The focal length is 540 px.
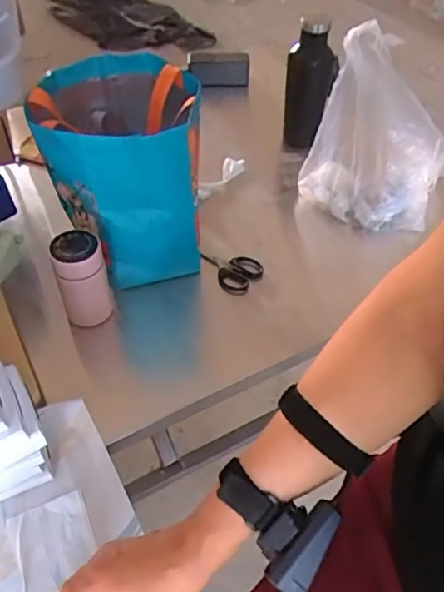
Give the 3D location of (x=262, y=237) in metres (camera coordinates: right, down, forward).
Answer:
(0.066, -0.095, 0.891)

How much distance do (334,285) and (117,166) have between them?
36.3 cm

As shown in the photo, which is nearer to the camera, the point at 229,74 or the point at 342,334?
the point at 342,334

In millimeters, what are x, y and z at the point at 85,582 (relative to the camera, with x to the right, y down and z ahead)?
(-102, 214, 400)

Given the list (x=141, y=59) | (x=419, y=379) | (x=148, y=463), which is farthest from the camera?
(x=148, y=463)

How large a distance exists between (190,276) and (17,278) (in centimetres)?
26.1

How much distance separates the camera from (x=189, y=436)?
0.888m

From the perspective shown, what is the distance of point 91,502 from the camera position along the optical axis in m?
0.535

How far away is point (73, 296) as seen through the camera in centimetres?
70.5

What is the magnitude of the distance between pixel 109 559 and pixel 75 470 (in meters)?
0.165

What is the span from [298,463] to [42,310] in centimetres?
56.0

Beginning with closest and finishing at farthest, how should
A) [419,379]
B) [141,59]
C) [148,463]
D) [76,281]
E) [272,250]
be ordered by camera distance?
1. [419,379]
2. [76,281]
3. [141,59]
4. [272,250]
5. [148,463]

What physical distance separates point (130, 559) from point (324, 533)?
0.144 meters

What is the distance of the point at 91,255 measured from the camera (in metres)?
0.666

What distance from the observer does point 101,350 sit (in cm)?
78.2

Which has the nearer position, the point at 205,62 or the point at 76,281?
the point at 76,281

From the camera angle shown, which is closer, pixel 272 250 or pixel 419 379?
pixel 419 379

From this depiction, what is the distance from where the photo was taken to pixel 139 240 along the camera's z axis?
750mm

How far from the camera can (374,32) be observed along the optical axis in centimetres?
83.4

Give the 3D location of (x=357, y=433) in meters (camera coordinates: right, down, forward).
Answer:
(0.099, 0.101, 0.399)

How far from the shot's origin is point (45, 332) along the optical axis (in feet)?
2.724

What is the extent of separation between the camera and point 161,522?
107.3cm

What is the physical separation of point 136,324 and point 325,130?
439 mm
